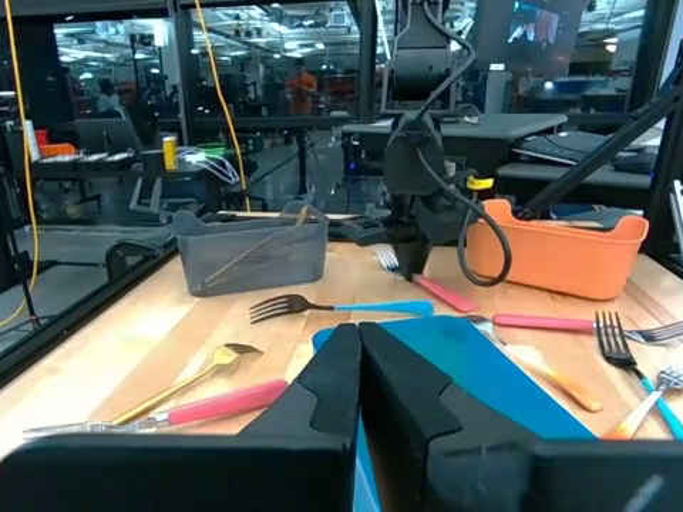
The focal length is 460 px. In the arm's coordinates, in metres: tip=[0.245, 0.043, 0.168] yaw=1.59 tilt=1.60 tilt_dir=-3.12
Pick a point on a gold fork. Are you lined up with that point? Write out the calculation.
Gold fork: pixel (222, 356)
Spot straight below the gripper: below the picture
Error right in the picture ≈ -0.093 m
Error up in the picture ≈ 0.274 m
Picture right, in the arm's axes = (cos(yaw), sin(yaw)) = (cos(1.59), sin(1.59)) = (-0.019, 1.000)
Picture up, in the arm's axes = (-sin(yaw), cos(yaw)) = (-1.000, -0.019)
Move = error right · picture right + error up · picture up = -0.093 · (-0.019, 1.000) + 0.274 · (-1.000, -0.019) = (-0.272, -0.098) m
Target = tip + move = (0.245, 0.043) + (-0.272, -0.098) = (-0.027, -0.055) m
Length of the move = √((-0.272)² + (-0.098)²) = 0.289 m
Lined up (within 0.02 m)? 0.289 ≥ 0.02, so no
